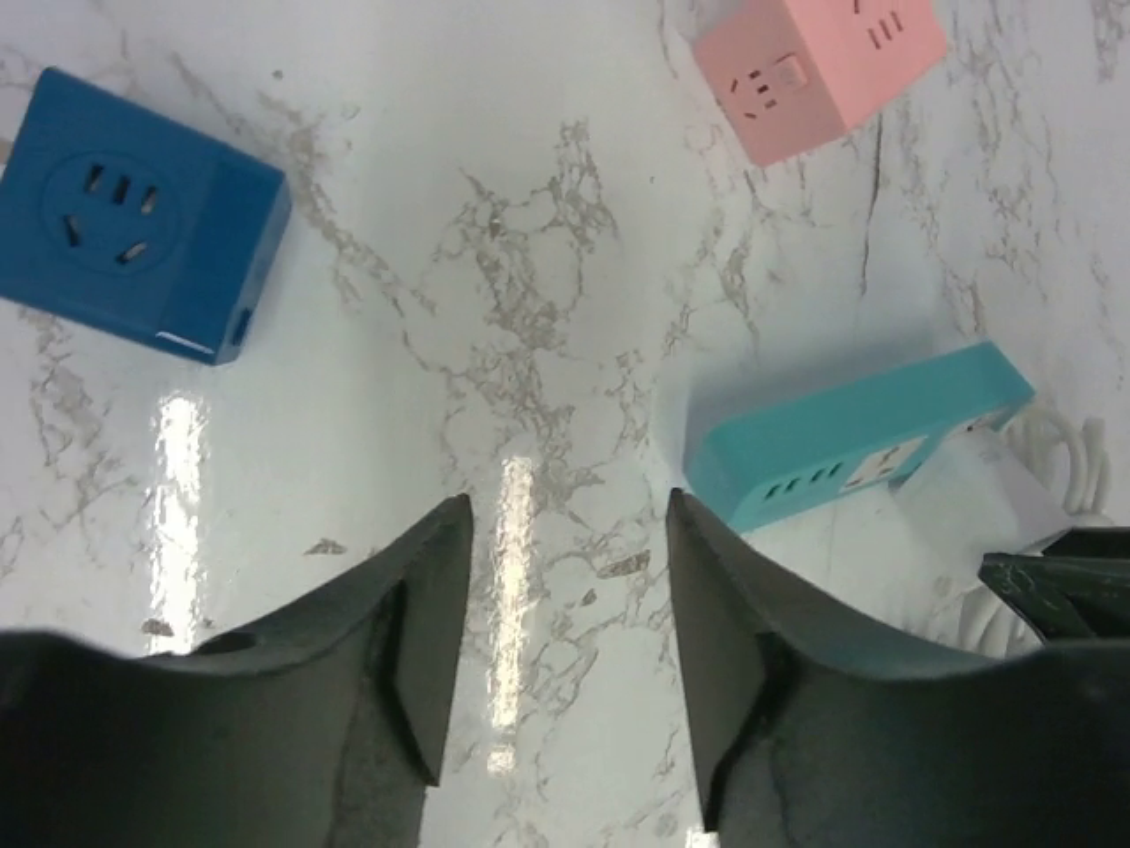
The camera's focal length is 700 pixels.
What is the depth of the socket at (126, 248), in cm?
18.2
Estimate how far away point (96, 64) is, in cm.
21.9
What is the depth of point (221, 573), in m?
0.250
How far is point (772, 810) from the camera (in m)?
0.074
